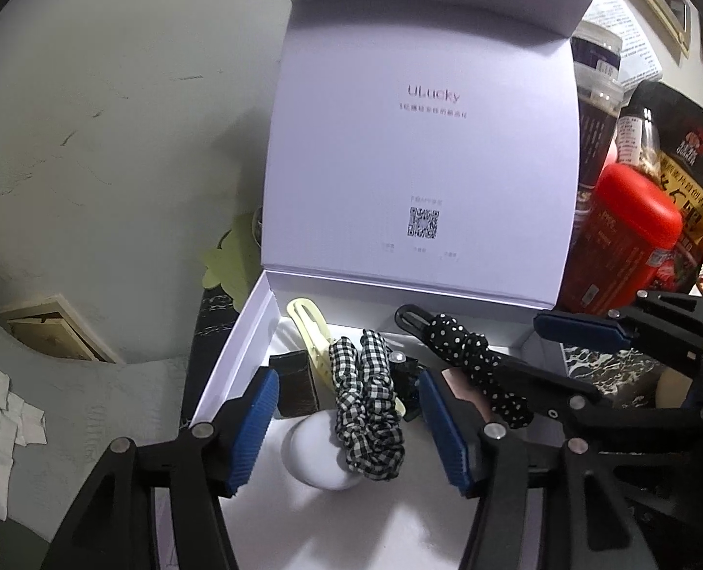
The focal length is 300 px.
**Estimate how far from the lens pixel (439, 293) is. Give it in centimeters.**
Around 18.8 cm.

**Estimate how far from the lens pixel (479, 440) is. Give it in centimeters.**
Around 6.7 cm.

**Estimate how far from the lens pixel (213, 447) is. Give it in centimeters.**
Around 6.6 cm.

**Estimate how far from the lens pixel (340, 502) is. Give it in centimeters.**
Around 14.7 cm.

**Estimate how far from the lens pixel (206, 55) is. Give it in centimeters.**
Around 24.9 cm.

